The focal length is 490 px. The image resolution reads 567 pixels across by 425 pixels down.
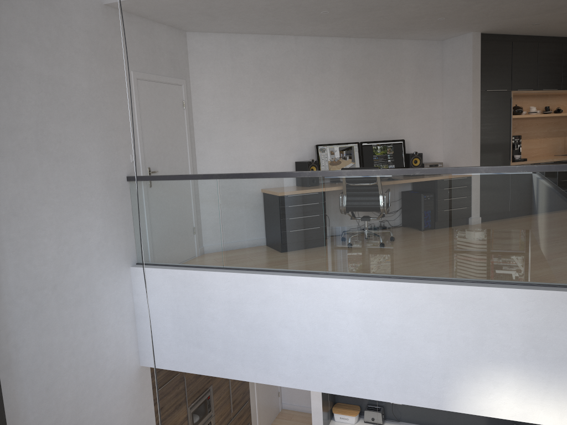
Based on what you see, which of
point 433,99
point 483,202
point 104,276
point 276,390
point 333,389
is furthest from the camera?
point 276,390

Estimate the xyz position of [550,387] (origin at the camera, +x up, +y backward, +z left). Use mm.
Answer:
(-1297, -3634, -1977)

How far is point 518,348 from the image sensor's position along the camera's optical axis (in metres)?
3.67

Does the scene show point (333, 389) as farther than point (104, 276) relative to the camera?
No

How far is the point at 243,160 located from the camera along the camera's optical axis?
6.29 meters

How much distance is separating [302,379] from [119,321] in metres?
1.85

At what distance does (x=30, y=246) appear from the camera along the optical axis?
381 centimetres

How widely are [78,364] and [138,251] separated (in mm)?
1204

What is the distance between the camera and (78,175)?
4.27 m

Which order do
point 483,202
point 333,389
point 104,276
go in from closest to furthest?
point 483,202, point 333,389, point 104,276

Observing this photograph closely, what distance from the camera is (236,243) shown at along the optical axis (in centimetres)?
454

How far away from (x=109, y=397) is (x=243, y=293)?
1.64 meters

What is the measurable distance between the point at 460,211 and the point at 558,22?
432 cm

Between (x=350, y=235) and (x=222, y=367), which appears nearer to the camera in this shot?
(x=350, y=235)

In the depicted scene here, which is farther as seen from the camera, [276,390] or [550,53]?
[276,390]

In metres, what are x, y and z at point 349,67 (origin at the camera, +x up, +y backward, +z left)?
(1.99, -6.74, -0.90)

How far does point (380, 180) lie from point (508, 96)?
14.1ft

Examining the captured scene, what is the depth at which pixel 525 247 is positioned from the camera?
364 cm

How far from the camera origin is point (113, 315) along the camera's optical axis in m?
4.69

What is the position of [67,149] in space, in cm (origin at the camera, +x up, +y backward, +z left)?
(53, -415, 183)

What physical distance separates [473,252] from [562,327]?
31.5 inches

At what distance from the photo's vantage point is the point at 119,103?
187 inches

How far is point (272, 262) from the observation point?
4.43 m
